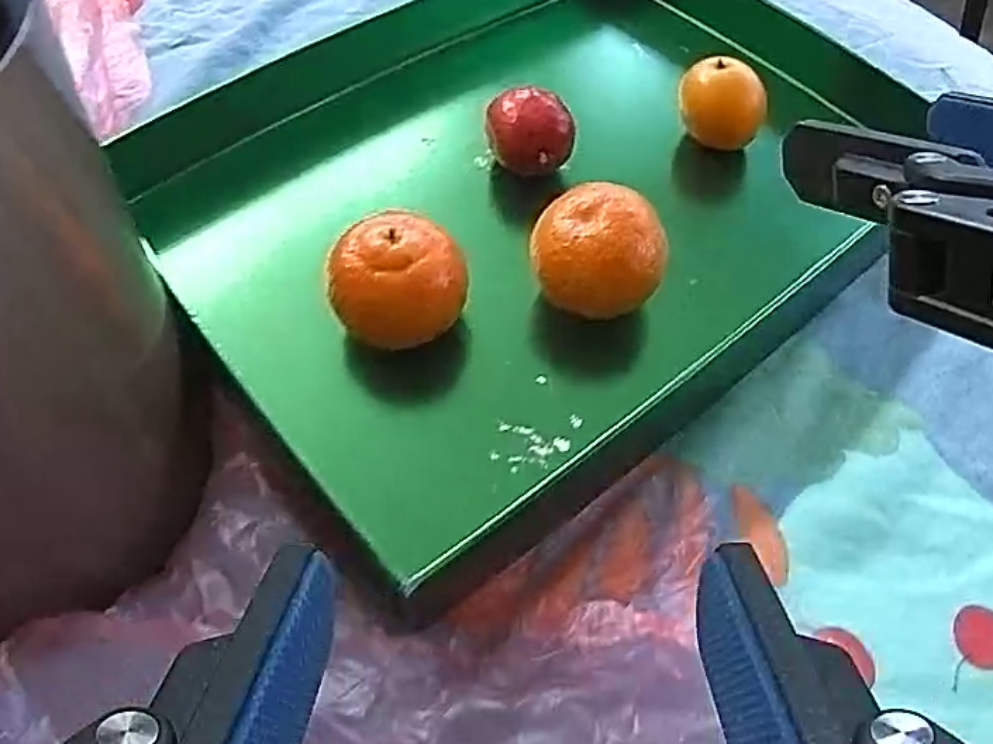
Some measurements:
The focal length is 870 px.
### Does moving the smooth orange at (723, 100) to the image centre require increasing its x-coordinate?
no

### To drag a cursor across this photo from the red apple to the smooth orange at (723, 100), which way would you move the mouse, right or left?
right

